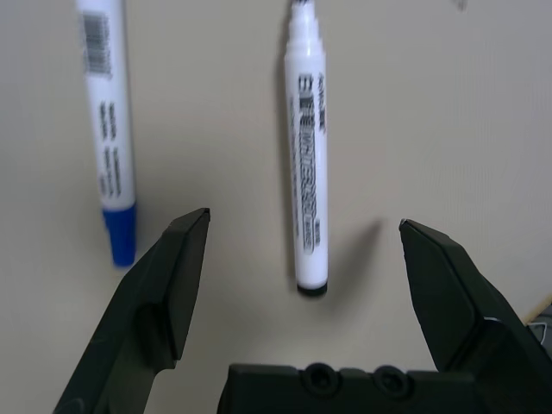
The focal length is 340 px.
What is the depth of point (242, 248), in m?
0.163
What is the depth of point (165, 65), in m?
0.129
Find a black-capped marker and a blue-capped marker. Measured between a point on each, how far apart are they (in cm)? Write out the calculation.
Black-capped marker: at (308, 163), depth ~ 12.9 cm
Blue-capped marker: at (110, 129), depth ~ 13.6 cm
Offset across the image ~ 8.0 cm
Depth offset = 13.6 - 12.9 = 0.7 cm
Straight-line distance = sqrt(offset across the image**2 + depth offset**2) = sqrt(8.0**2 + 0.7**2) = 8.0 cm
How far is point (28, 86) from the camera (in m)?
0.140
